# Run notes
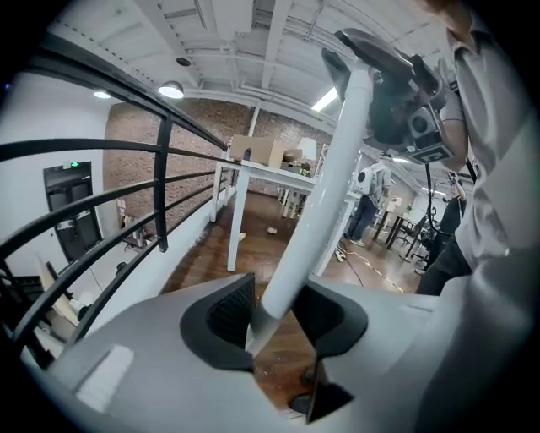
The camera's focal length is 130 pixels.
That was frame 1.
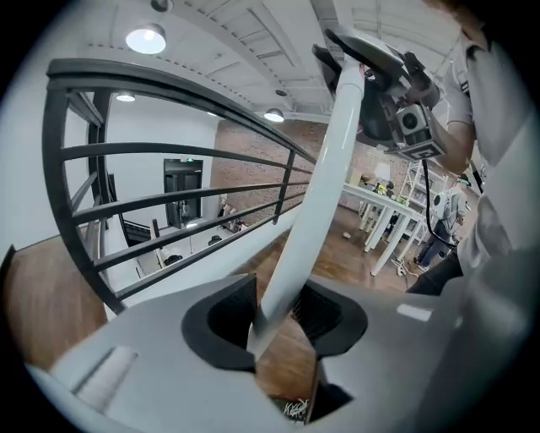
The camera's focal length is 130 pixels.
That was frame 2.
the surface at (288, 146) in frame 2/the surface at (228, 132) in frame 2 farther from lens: The surface at (228, 132) in frame 2.
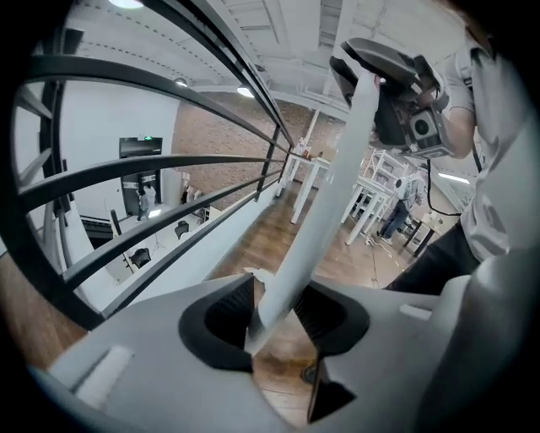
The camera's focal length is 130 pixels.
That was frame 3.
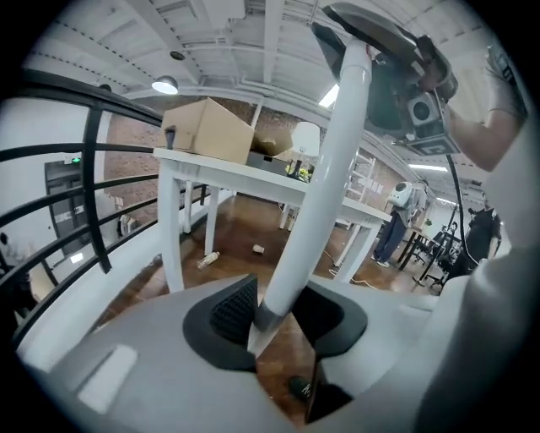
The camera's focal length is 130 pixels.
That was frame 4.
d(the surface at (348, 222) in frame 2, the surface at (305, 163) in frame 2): 247 centimetres.
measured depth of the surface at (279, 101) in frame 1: 269 centimetres.
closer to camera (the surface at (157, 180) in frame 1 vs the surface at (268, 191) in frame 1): The surface at (157, 180) in frame 1.
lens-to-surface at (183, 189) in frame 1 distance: 340 centimetres.
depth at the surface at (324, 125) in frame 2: 337 centimetres.
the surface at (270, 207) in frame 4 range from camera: 300 centimetres.
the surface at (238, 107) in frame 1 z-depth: 285 centimetres.
